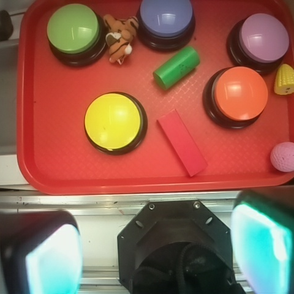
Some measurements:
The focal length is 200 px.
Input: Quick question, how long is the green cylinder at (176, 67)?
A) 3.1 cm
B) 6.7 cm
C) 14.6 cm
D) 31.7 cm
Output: B
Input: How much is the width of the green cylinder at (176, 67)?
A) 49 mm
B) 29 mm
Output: B
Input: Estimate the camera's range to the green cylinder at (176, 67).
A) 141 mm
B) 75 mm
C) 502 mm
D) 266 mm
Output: D
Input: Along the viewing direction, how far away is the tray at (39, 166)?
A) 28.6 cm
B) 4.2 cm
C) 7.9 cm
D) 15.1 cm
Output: A
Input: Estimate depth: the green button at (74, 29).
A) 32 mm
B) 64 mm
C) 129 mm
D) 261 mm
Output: D
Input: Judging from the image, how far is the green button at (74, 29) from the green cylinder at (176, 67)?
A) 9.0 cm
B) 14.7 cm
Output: B
